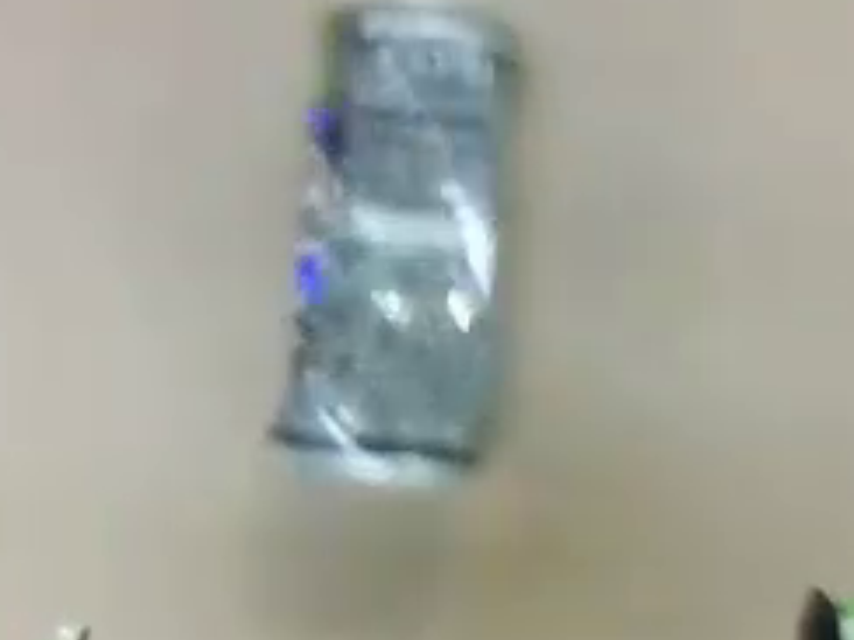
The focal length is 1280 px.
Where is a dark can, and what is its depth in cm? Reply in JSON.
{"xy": [400, 236], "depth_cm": 28.7}
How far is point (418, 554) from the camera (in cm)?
32.9
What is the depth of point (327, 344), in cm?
28.5
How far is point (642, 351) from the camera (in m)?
0.327
